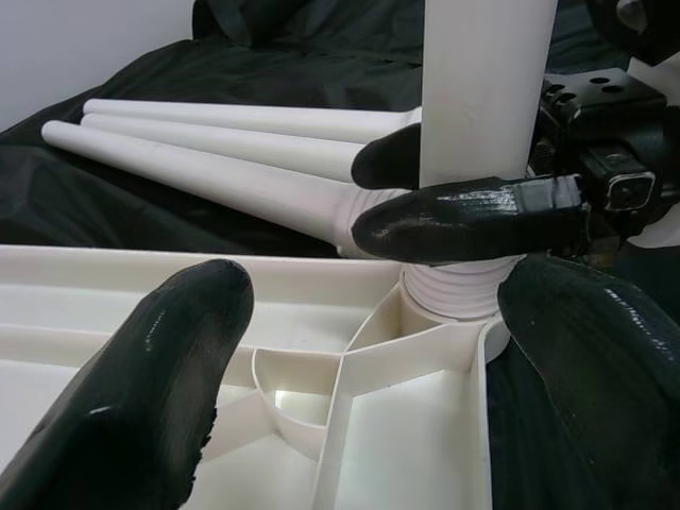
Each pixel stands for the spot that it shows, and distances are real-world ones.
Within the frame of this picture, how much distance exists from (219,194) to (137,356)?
0.918 ft

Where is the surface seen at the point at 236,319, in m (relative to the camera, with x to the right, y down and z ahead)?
(-0.023, 0.014, 0.092)

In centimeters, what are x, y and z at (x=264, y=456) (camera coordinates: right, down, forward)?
(-3.5, 8.8, 18.5)

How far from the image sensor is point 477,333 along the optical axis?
18.2 centimetres

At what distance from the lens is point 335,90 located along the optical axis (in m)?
0.558

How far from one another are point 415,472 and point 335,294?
96mm

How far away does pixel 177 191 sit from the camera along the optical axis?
383 mm

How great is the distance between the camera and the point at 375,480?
0.166m

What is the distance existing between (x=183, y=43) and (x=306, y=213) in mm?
703

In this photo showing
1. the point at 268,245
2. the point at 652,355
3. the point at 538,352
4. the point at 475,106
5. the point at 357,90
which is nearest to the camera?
the point at 652,355

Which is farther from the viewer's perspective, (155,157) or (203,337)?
(155,157)

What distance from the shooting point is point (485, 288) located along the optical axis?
0.172 meters

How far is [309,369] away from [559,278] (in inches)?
5.22

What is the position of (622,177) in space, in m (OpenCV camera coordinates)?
(0.083, -0.023, 0.129)

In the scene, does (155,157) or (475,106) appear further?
(155,157)

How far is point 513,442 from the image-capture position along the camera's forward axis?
185mm

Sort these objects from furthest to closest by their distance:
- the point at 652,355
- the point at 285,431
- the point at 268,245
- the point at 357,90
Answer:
the point at 357,90 > the point at 268,245 > the point at 285,431 > the point at 652,355

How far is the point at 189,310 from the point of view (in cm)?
7.3

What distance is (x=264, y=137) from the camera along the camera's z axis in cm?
36.5

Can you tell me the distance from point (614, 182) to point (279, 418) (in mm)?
152

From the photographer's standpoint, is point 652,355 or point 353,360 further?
point 353,360

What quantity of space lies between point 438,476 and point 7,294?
11.98 inches

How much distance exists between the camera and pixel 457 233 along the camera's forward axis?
136 millimetres
